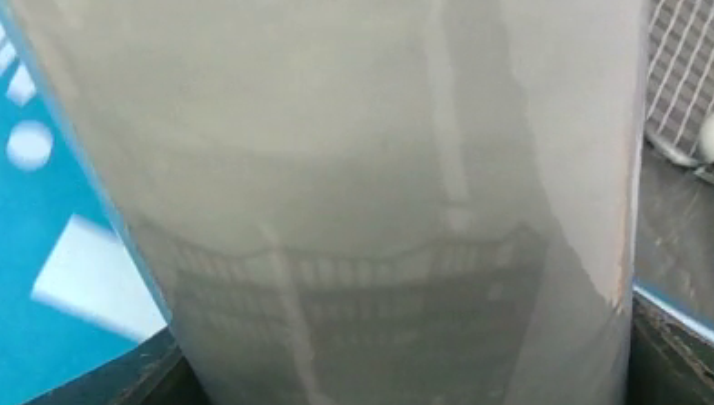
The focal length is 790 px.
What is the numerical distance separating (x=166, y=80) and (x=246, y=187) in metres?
0.011

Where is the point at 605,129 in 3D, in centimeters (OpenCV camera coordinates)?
(2.5, -0.7, 7.6)

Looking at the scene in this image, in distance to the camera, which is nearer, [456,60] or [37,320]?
[456,60]

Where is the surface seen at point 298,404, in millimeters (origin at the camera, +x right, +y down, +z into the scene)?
(-6, 23, 90)

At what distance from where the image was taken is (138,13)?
63mm

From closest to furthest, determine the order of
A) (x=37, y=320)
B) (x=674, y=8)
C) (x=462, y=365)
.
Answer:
1. (x=462, y=365)
2. (x=37, y=320)
3. (x=674, y=8)

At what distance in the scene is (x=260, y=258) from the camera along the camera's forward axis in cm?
7.6

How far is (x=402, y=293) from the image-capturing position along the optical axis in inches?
3.01

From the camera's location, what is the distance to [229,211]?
0.073m

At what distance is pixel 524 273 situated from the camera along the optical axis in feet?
0.259

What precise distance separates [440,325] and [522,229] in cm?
1.3

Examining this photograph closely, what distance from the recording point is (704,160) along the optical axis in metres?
0.335

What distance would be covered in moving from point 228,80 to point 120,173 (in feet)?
0.062

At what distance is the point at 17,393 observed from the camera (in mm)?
243

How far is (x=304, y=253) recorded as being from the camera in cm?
7.4

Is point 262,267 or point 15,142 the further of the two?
point 15,142

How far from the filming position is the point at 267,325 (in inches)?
3.26

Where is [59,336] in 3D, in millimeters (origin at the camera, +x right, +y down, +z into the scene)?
(-90, 41, 250)

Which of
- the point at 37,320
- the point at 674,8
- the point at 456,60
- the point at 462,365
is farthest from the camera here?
the point at 674,8

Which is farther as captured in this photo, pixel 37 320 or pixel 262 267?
pixel 37 320

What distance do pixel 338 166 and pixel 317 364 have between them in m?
0.026

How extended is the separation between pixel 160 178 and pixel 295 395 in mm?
30

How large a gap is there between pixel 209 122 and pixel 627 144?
0.044m
